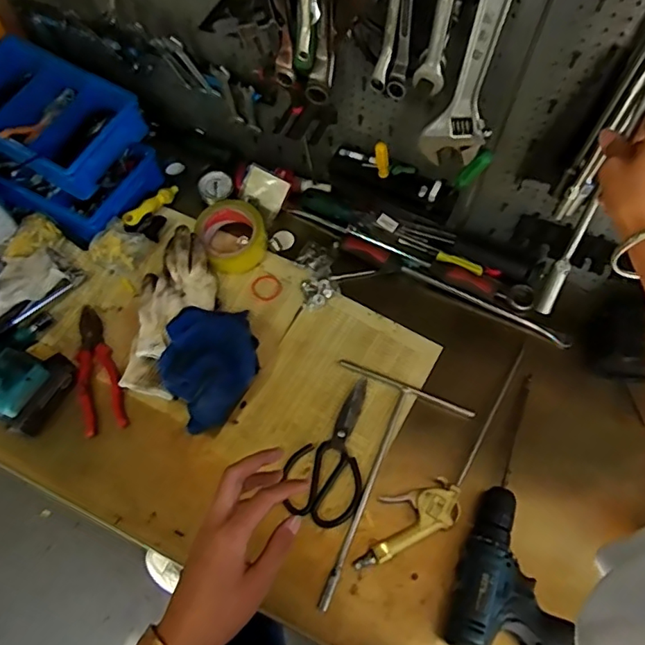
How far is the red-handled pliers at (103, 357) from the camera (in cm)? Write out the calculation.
Edges: (96, 312), (117, 423)
Real size across the line of sight ≈ 16.2 cm
Size in pixels = √((117 − 96)² + (423 − 312)²) = 113 px
Focal length ≈ 540 px
Distance = focal length × real size / size in pixels = 540 × 16.2 / 113 = 77.4 cm
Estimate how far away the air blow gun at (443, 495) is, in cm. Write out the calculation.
Edges: (522, 346), (356, 569)
Real size across the line of sight ≈ 36.3 cm
Size in pixels = √((522 − 356)² + (569 − 346)²) = 278 px
Distance = focal length × real size / size in pixels = 540 × 36.3 / 278 = 70.5 cm
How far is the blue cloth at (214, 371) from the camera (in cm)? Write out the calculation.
Edges: (195, 307), (195, 435)
Real size across the line of sight ≈ 17.7 cm
Size in pixels = 435 − 307 = 128 px
Distance = focal length × real size / size in pixels = 540 × 17.7 / 128 = 74.7 cm
